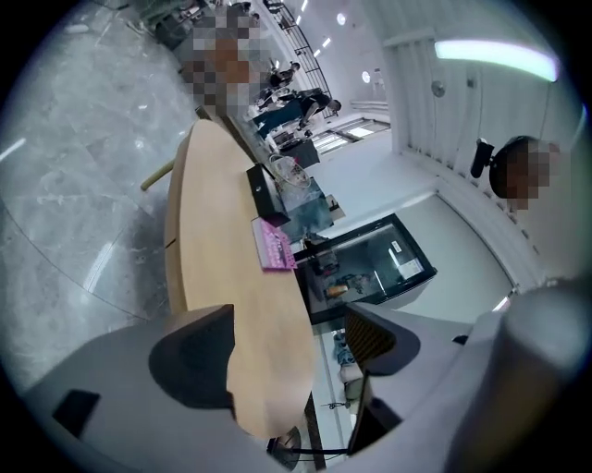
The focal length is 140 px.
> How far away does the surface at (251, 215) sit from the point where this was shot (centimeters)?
43.8 centimeters or so.
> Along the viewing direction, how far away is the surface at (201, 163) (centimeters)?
Its depth is about 27.6 centimeters.
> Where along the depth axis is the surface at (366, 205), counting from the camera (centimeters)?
It's 174.9 centimeters away.
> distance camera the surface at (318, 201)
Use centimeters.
The surface at (318, 201) sits about 146.4 centimeters away.
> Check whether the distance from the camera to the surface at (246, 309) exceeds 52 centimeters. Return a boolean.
false
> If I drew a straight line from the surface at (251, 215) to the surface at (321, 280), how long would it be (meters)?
Roughly 0.476 meters.
